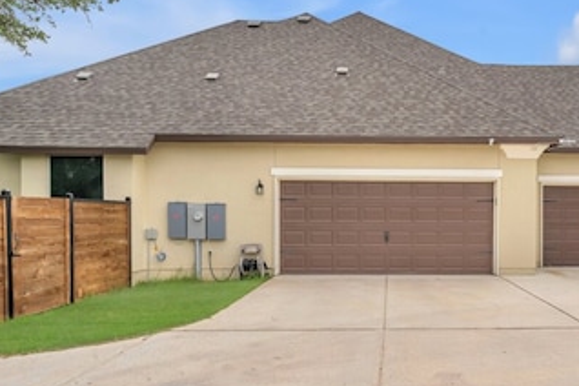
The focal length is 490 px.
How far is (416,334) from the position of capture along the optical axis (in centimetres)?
613

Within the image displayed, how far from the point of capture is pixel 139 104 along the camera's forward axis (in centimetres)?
1370

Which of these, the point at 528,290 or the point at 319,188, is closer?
the point at 528,290

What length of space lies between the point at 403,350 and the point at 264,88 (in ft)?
32.2

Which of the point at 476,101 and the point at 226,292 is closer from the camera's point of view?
the point at 226,292

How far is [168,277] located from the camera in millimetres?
12567

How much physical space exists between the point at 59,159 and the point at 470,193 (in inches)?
389

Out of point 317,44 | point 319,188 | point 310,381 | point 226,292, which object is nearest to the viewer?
point 310,381

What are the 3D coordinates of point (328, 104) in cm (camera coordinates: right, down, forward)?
(114, -229, 1287)

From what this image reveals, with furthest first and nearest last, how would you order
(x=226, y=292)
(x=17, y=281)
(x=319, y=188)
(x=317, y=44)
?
(x=317, y=44)
(x=319, y=188)
(x=226, y=292)
(x=17, y=281)

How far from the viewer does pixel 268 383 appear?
466cm

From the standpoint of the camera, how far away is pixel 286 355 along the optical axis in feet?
18.1

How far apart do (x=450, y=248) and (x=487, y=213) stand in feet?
4.19

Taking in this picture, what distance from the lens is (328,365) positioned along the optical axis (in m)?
5.08

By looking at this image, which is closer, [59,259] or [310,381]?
[310,381]

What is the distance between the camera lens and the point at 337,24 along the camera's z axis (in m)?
19.2

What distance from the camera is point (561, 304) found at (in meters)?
7.52

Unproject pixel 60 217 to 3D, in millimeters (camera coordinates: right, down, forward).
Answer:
(-3916, 478, 9756)

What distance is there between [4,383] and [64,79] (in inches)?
455

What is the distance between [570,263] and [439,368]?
10.1m

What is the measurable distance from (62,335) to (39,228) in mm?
2780

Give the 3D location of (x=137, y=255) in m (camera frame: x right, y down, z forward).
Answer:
(-3.45, 1.54, 12.60)

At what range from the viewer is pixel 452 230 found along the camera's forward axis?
38.4ft
